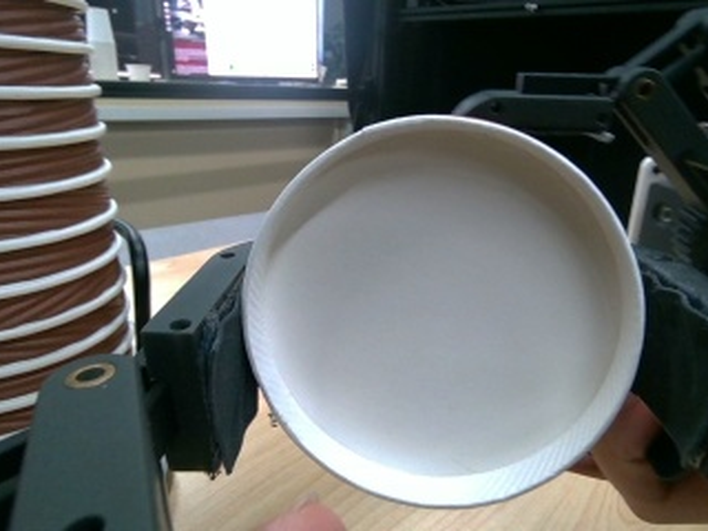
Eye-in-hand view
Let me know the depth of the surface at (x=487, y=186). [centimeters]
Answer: About 8.9 cm
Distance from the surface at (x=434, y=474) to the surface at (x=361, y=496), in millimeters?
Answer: About 179 mm
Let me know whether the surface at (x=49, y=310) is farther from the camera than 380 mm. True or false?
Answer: False
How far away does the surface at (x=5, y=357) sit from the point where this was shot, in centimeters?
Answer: About 17.0 cm
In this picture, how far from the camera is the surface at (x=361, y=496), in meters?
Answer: About 0.242 m
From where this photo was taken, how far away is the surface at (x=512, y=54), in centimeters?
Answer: About 123.3 cm
